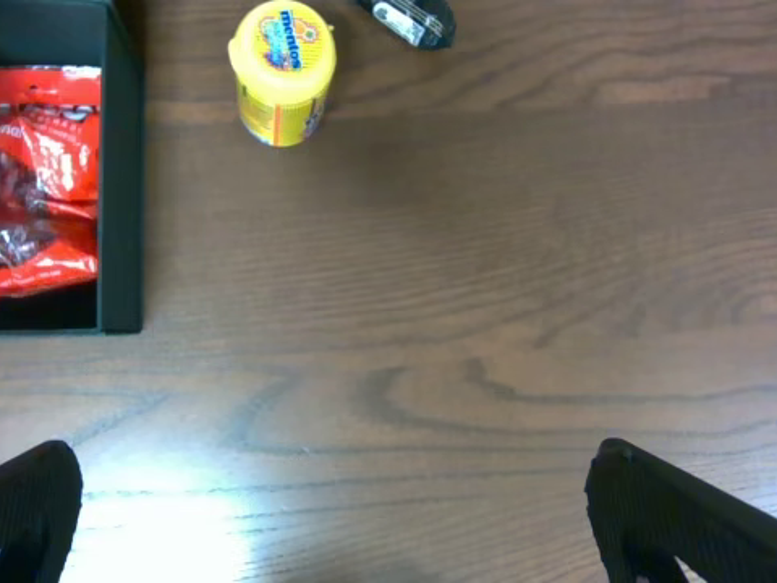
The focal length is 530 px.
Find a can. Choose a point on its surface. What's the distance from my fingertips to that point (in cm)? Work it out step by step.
Where the fingertips would meet: at (329, 481), depth ≈ 9.5 cm
Can: at (282, 42), depth ≈ 27.9 cm
Ahead = object depth − fingertip depth = 27.9 − 9.5 = 18.4 cm
Right of the fingertips ≈ -2.5 cm
Down from the fingertips ≈ -16.6 cm
Distance = √(ahead² + right² + down²) = √(18.4² + (-2.5)² + (-16.6)²) = 24.9 cm
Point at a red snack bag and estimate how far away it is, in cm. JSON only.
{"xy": [28, 120], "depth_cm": 30.7}
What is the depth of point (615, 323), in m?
0.39
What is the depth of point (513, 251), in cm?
38.3
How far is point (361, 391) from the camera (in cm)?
36.1
